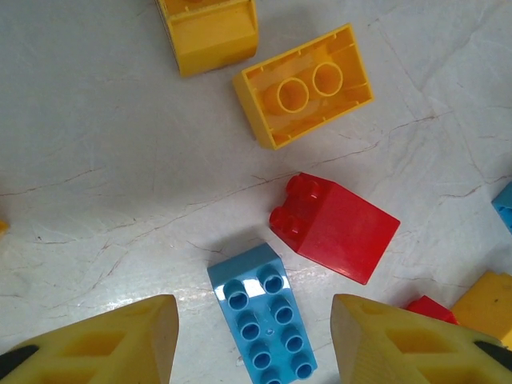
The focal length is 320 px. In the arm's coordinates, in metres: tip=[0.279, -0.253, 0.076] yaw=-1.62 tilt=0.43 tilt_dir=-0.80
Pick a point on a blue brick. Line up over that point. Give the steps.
Blue brick: pixel (250, 282)
Where the gripper would land: (216, 251)
Offset right in the picture ≈ 0.010 m
Offset up in the picture ≈ -0.008 m
Picture right, in the arm's axes = (cos(yaw), sin(yaw)) = (cos(-1.62), sin(-1.62)) = (-0.049, -0.999)
Picture up, in the arm's axes = (-sin(yaw), cos(yaw)) = (0.999, -0.049)
Move = offset right × picture right + offset up × picture up = 0.010 × (-0.049, -0.999) + (-0.008) × (0.999, -0.049) = (-0.008, -0.010) m
Goal = tip + move = (0.279, -0.253) + (-0.008, -0.010) = (0.271, -0.263) m
Distance to move = √((-0.008)² + (-0.010)²) = 0.013 m
Already lined up (within 0.02 m)? 0.013 < 0.02, so yes
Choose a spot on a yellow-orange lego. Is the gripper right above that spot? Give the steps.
Yellow-orange lego: pixel (294, 92)
Where the gripper would land: (216, 251)
Offset right in the picture ≈ 0.028 m
Offset up in the picture ≈ 0.069 m
Picture right, in the arm's axes = (cos(yaw), sin(yaw)) = (cos(-1.62), sin(-1.62)) = (-0.049, -0.999)
Picture up, in the arm's axes = (-sin(yaw), cos(yaw)) = (0.999, -0.049)
Move = offset right × picture right + offset up × picture up = 0.028 × (-0.049, -0.999) + 0.069 × (0.999, -0.049) = (0.068, -0.031) m
Goal = tip + move = (0.279, -0.253) + (0.068, -0.031) = (0.347, -0.284) m
Distance to move = √(0.068² + (-0.031)²) = 0.075 m
Lined up (within 0.02 m)? 0.075 ≥ 0.02, so no
